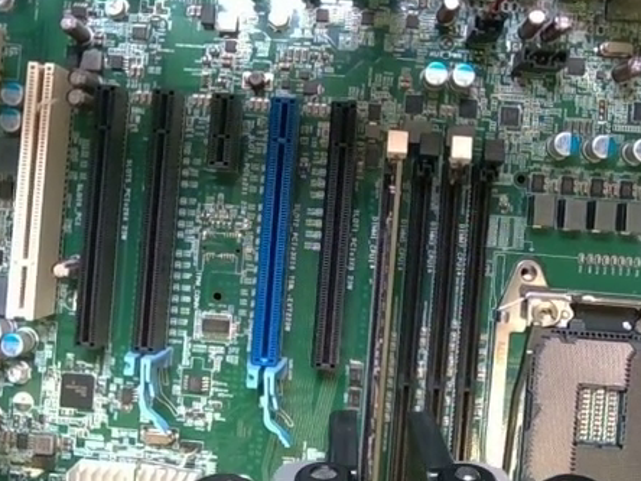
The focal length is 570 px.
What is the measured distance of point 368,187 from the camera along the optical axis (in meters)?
0.20

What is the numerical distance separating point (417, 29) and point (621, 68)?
71mm

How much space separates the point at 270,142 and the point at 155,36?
5.9cm

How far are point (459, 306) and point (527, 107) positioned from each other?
0.07m

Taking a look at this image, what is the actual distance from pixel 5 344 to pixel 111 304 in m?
0.04

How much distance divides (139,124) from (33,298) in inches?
2.69

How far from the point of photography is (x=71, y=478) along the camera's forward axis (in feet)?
0.66

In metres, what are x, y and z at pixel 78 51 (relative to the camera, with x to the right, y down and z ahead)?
(-0.086, -0.068, 0.202)

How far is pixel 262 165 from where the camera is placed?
7.91 inches

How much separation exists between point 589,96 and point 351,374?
0.422ft

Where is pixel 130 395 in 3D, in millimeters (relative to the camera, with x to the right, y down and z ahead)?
(-67, 54, 205)

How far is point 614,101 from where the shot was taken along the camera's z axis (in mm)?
193

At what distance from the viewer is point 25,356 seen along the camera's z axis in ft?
0.68

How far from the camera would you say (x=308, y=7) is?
0.651ft

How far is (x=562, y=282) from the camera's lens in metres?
0.20

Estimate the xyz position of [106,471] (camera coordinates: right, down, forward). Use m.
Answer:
(-0.074, 0.079, 0.201)

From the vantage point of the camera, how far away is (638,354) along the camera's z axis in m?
0.19

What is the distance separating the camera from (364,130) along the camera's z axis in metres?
0.20
